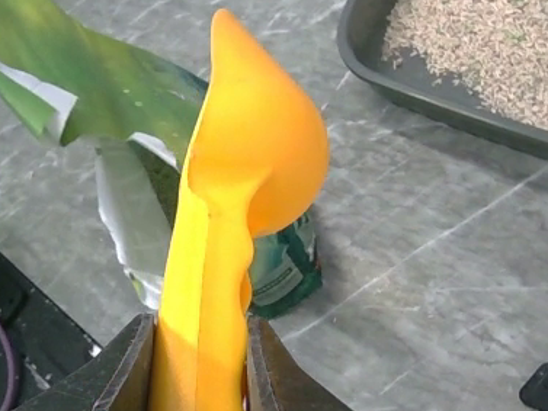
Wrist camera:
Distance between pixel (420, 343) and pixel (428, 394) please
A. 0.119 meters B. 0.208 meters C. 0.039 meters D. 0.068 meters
C
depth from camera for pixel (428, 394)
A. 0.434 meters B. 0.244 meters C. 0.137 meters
A
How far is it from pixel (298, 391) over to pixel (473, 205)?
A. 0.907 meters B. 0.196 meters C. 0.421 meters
C
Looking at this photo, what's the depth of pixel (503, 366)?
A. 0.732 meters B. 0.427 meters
B
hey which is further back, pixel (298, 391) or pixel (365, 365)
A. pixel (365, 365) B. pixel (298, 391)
A
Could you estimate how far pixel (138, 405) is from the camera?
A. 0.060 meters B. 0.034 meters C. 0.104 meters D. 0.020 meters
C
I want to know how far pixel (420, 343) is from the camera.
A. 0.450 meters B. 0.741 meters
A
